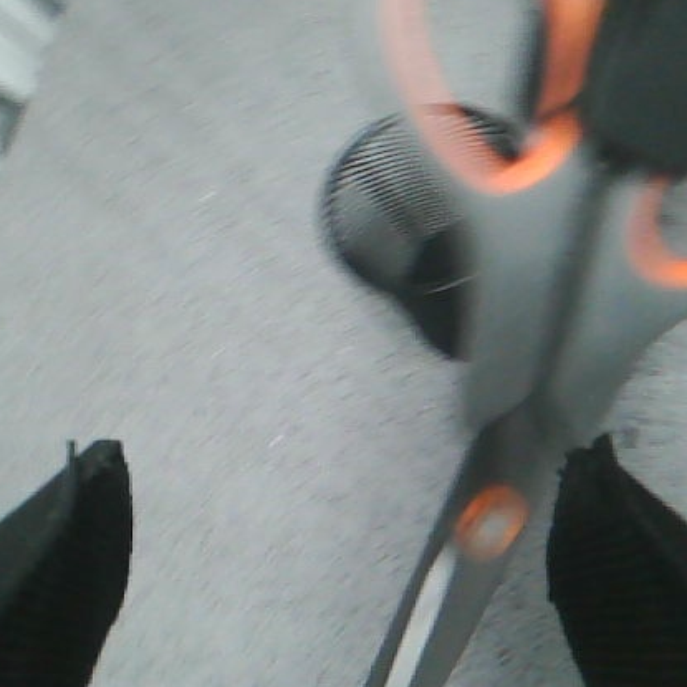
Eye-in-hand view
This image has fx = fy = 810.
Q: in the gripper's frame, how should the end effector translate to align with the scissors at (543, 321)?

3.6 centimetres to the right / 1.2 centimetres up

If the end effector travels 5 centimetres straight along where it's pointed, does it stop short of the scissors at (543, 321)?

No

